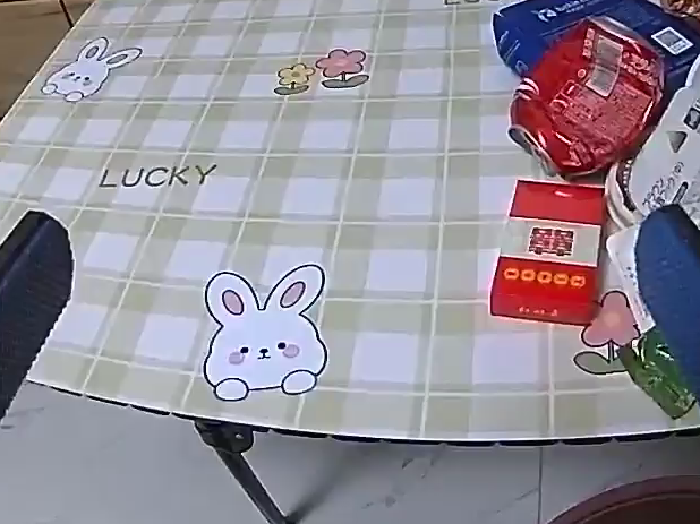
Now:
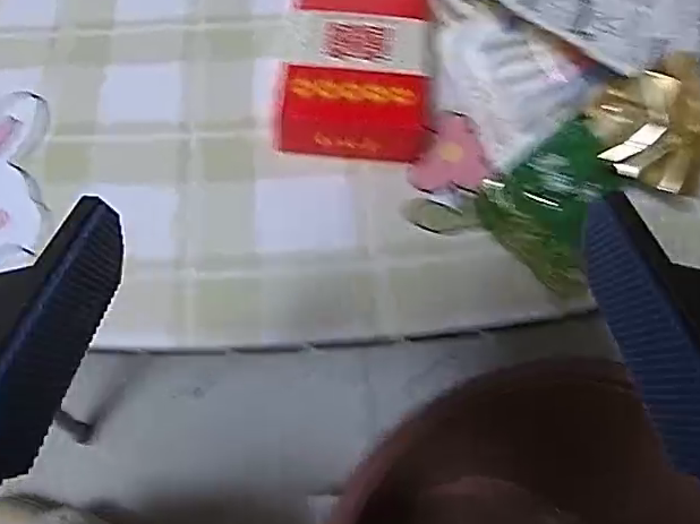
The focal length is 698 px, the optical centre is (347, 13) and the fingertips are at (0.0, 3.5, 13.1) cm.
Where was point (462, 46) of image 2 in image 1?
[625, 245]
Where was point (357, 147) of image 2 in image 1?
[546, 315]
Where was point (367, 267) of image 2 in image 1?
[546, 395]
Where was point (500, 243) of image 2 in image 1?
[637, 383]
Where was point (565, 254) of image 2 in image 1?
[679, 392]
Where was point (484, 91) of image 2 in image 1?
[637, 277]
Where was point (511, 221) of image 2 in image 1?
[646, 368]
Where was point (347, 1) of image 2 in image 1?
[546, 209]
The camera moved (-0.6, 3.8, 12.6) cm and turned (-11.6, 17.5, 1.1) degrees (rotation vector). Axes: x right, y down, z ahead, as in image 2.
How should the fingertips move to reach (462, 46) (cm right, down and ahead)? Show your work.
In image 1: (625, 245)
Lens distortion: too large to triangulate
Estimated depth ≈ 29.7 cm
Right of the camera = (x − centre x) × depth ÷ focal length = (462 − 347) × 29.7 ÷ 698 = 4.9 cm
Down from the camera = (y − centre y) × depth ÷ focal length = (46 − 13) × 29.7 ÷ 698 = 1.4 cm
Offset = (right, down, depth) − fingertips = (4.9, 1.4, 29.7) − (0.0, 3.5, 13.1) = (4.9, -2.1, 16.6) cm
Between the fingers? no
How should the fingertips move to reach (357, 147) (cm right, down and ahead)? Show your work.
In image 1: (546, 315)
Lens distortion: too large to triangulate
Estimated depth ≈ 26.0 cm
Right of the camera = (x − centre x) × depth ÷ focal length = (357 − 347) × 26.0 ÷ 698 = 0.4 cm
Down from the camera = (y − centre y) × depth ÷ focal length = (147 − 13) × 26.0 ÷ 698 = 5.0 cm
Offset = (right, down, depth) − fingertips = (0.4, 5.0, 26.0) − (0.0, 3.5, 13.1) = (0.4, 1.5, 12.9) cm
Between the fingers? no
